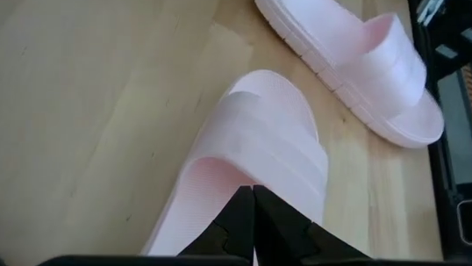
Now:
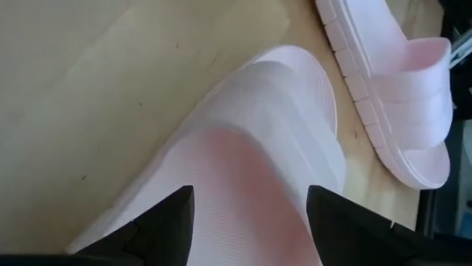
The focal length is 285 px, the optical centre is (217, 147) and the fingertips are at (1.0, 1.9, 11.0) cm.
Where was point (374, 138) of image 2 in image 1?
[361, 116]
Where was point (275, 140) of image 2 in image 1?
[245, 154]
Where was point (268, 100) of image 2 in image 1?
[237, 124]
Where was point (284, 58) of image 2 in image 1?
[249, 84]
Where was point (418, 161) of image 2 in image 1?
[408, 122]
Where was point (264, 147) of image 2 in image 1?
[238, 163]
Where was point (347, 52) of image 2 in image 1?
[310, 53]
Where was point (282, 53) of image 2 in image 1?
[247, 81]
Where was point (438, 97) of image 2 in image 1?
[399, 64]
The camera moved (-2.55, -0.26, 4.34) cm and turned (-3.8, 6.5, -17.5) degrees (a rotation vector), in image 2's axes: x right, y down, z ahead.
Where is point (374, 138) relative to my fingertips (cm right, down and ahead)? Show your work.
In image 1: (361, 116)
Lens distortion: small
With the camera's turn undone = (361, 116) rotated by (3.8, -6.5, 17.5) degrees = (329, 137)
Shift in x = 329 - 374 = -45 px
Pixels from centre = 329 - 217 = 112 px
Depth = (focal length * move right - pixels from centre * move ahead) / shift = (285 * (-2.55) - 112 * 4.34) / (-45) = (-726.75 - 486.08) / (-45) = -1212.83 / (-45) = 27.0 cm
Right of the camera = (x - centre x) * depth / focal length = (374 - 217) * 27.0 / 285 = 14.9 cm
Down from the camera = (y - centre y) * depth / focal length = (138 - 147) * 27.0 / 285 = -0.9 cm
Offset = (right, down, depth) - fingertips = (14.9, -0.9, 27.0) - (1.0, 1.9, 11.0) = (13.9, -2.8, 16.0) cm
Between the fingers? no
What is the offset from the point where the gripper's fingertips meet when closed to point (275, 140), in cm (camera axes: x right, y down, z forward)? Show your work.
In image 1: (245, 154)
Lens distortion: small
With the camera's turn undone = (245, 154) rotated by (3.8, -6.5, 17.5) degrees = (213, 139)
Shift in x = 213 - 275 = -62 px
Pixels from centre = 213 - 217 = -4 px
Depth = (focal length * move right - pixels from centre * move ahead) / shift = (285 * (-2.55) - (-4) * 4.34) / (-62) = (-726.75 - (-17.36)) / (-62) = -709.39 / (-62) = 11.4 cm
Right of the camera = (x - centre x) * depth / focal length = (275 - 217) * 11.4 / 285 = 2.3 cm
Down from the camera = (y - centre y) * depth / focal length = (140 - 147) * 11.4 / 285 = -0.3 cm
Offset = (right, down, depth) - fingertips = (2.3, -0.3, 11.4) - (1.0, 1.9, 11.0) = (1.3, -2.2, 0.4) cm
Between the fingers? no
